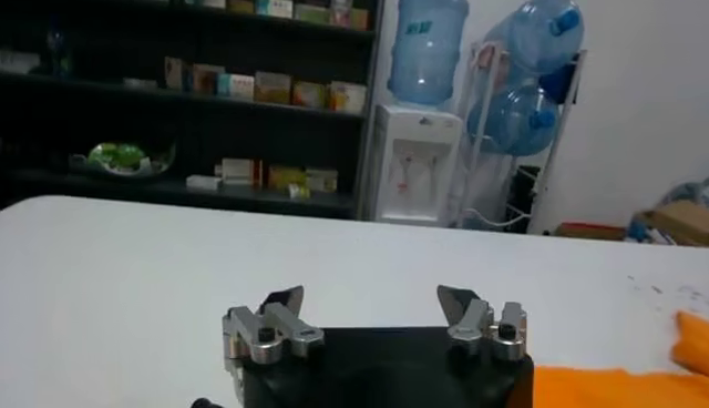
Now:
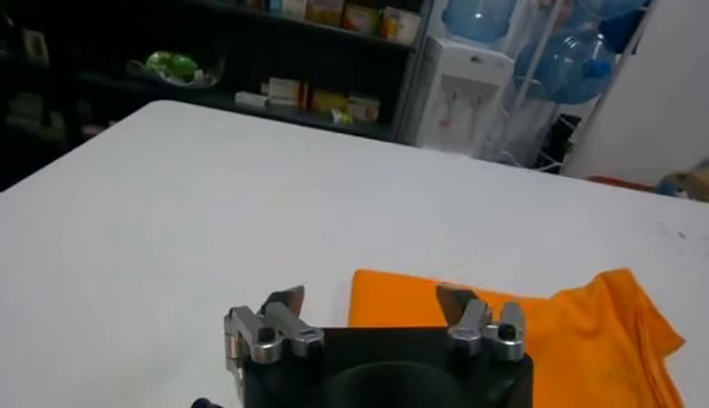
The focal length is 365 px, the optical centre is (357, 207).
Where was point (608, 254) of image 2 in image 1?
[580, 331]
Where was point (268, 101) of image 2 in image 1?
[222, 182]
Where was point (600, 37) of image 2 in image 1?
[541, 91]
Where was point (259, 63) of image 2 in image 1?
[212, 145]
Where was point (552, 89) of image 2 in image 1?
[504, 143]
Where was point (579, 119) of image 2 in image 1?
[538, 169]
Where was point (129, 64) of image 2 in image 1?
[71, 159]
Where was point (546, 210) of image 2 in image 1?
[500, 280]
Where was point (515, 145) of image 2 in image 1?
[480, 201]
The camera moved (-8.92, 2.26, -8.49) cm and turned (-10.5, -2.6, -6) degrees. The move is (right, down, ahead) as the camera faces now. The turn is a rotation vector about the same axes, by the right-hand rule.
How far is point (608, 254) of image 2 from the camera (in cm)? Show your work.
Same point in image 1: (580, 331)
Lens distortion: small
With the camera's turn undone = (580, 331) rotated by (10.5, 2.6, 6) degrees = (581, 285)
Parallax in y = 285 − 254 = 31 px
Pixels from centre = 285 − 207 = 78 px
Depth = (focal length × move down − pixels from centre × move ahead) ÷ parallax = (365 × 2.26 − 78 × (-8.49)) ÷ 31 = (824.9 − (-662.22)) ÷ 31 = 1487.12 ÷ 31 = 48.0 cm
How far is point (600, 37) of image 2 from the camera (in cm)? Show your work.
Same point in image 1: (541, 91)
Lens distortion: small
With the camera's turn undone = (541, 91) rotated by (10.5, 2.6, 6) degrees = (594, 31)
Parallax in x = 594 − 600 = -6 px, too small to triangulate
Estimated depth ≈ 142.6 cm
